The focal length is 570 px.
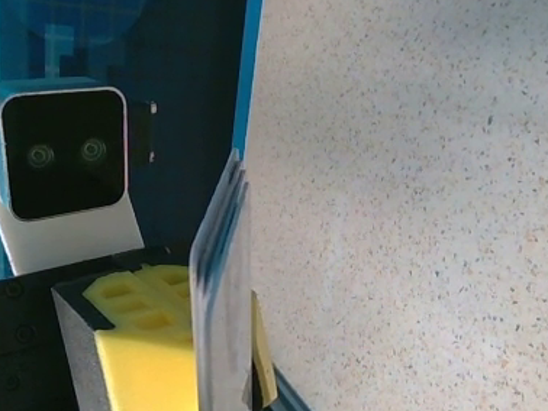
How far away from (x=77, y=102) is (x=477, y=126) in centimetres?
27.0

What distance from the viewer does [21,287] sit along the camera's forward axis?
17.7cm

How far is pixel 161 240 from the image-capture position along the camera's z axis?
80.2 cm

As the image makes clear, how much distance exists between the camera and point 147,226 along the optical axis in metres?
0.789

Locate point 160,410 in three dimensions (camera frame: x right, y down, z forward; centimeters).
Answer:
(-2.8, 5.1, 13.5)

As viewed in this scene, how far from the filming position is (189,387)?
13.4cm

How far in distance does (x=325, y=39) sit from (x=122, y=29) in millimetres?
292

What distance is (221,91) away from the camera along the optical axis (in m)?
0.785

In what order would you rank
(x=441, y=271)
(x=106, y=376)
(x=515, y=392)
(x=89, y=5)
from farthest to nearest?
1. (x=89, y=5)
2. (x=441, y=271)
3. (x=515, y=392)
4. (x=106, y=376)

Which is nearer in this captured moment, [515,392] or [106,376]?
[106,376]

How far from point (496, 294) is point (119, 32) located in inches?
21.84

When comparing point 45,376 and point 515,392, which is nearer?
point 45,376

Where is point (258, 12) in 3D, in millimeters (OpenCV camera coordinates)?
(-20, -234, 715)

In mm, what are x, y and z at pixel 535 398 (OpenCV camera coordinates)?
(145, 108, 321)

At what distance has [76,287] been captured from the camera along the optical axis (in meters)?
0.165

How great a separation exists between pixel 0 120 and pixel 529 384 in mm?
304

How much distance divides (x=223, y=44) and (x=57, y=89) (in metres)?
0.616

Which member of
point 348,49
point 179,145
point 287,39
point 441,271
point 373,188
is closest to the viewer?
point 441,271

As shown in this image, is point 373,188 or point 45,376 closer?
point 45,376

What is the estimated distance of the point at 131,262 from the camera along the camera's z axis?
0.188 metres

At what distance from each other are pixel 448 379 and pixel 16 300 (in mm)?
300

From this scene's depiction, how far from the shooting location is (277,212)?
0.636m

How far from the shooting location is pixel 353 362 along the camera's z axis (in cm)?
48.8
